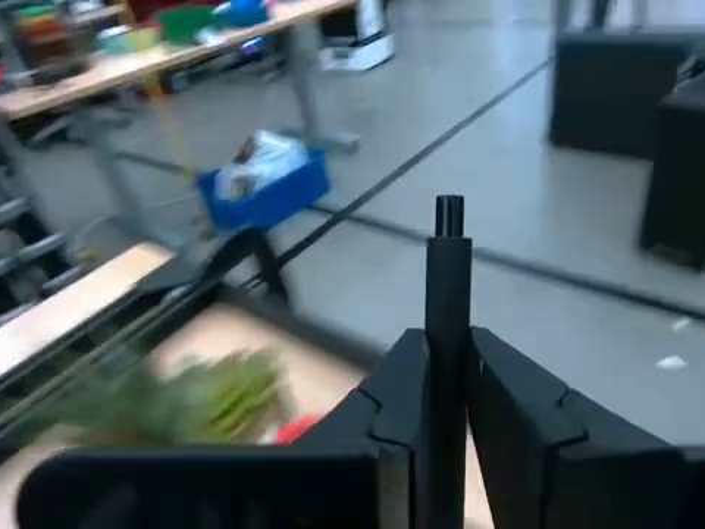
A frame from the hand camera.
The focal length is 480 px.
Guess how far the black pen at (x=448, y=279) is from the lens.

about 96 millimetres

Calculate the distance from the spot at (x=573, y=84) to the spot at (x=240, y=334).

about 2279 millimetres

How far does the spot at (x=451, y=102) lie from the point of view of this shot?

about 3144 millimetres

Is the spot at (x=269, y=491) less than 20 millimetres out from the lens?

no

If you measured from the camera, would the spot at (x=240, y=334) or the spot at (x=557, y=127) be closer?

the spot at (x=240, y=334)

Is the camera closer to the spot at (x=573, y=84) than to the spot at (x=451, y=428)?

no

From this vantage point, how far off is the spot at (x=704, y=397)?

about 1136 millimetres

